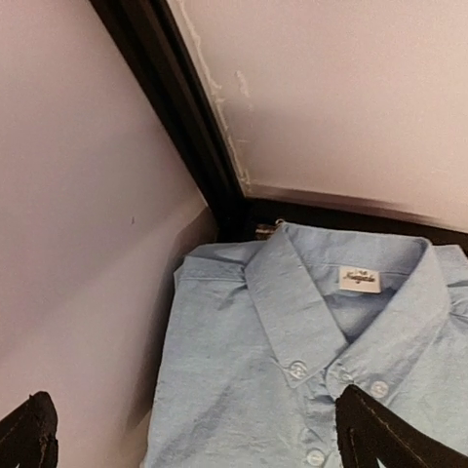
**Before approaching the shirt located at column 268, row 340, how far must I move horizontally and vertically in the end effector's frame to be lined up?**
Move the gripper 5.2 cm to the right and 7.0 cm down.

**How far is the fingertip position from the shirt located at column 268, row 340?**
Around 14.1 cm to the shirt.

